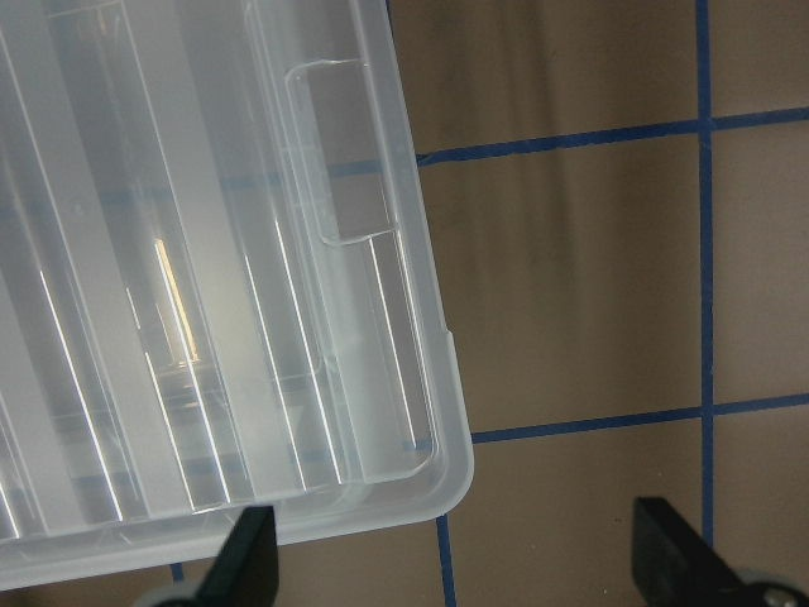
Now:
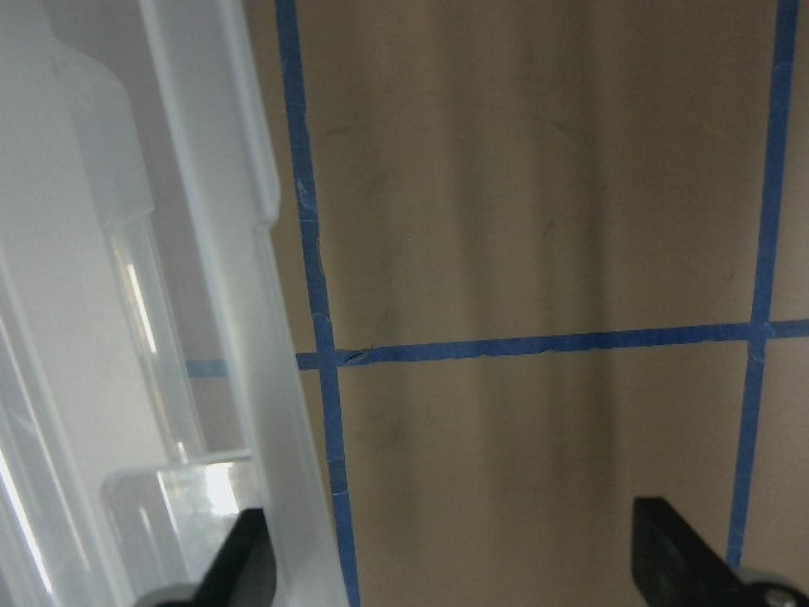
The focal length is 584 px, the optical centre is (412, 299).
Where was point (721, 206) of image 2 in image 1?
[666, 36]
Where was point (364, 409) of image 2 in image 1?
[431, 198]
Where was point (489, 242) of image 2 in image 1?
[513, 69]
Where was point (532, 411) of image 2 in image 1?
[549, 194]
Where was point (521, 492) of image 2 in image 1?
[544, 259]
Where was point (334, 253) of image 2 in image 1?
[408, 82]
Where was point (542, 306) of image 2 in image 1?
[551, 114]
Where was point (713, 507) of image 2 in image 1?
[684, 266]
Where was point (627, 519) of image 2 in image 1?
[622, 278]
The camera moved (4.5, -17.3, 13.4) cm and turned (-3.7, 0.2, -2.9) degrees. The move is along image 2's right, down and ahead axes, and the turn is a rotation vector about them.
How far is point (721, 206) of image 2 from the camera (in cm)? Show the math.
In image 1: (666, 36)
Lens distortion: small
With the camera's turn undone = (666, 36) rotated by (3.7, -0.2, 2.9) degrees = (686, 3)
Parallax in y = 3 - 206 = -203 px
Pixels from centre = 3 - 299 = -296 px
Depth = (focal length * move down - pixels from centre * move ahead) / parallax = (584 * (-17.3) - (-296) * 13.4) / (-203) = (-10103.2 - (-3966.4)) / (-203) = -6136.8 / (-203) = 30.2 cm
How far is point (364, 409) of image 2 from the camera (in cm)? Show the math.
In image 1: (431, 198)
Lens distortion: small
With the camera's turn undone = (431, 198) rotated by (3.7, -0.2, 2.9) degrees = (435, 160)
Parallax in y = 160 - 409 = -249 px
Pixels from centre = 160 - 299 = -139 px
Depth = (focal length * move down - pixels from centre * move ahead) / parallax = (584 * (-17.3) - (-139) * 13.4) / (-249) = (-10103.2 - (-1862.6)) / (-249) = -8240.6 / (-249) = 33.1 cm
